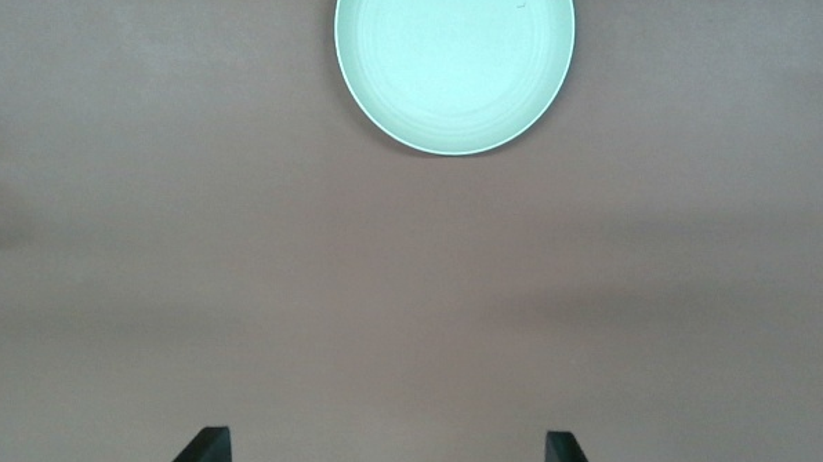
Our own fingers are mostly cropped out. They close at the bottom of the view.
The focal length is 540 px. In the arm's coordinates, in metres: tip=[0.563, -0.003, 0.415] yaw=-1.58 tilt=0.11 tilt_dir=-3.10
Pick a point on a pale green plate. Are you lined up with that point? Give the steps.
Pale green plate: pixel (453, 31)
Going straight down, the gripper lands at: (411, 215)
Gap right in the image: about 0.044 m
Gap up in the image: about 0.182 m
Image right, in the arm's axes = (cos(yaw), sin(yaw)) = (cos(-1.58), sin(-1.58)) = (-0.009, -1.000)
Image up, in the arm's axes = (-sin(yaw), cos(yaw)) = (1.000, -0.009)
Move = gap right * image right + gap up * image up = 0.044 * (-0.009, -1.000) + 0.182 * (1.000, -0.009) = (0.182, -0.046) m
New position = tip + move = (0.563, -0.003) + (0.182, -0.046) = (0.745, -0.049) m
Length of the move = sqrt(0.182^2 + (-0.046)^2) = 0.188 m
Lined up (within 0.02 m)? 0.188 >= 0.02, so no
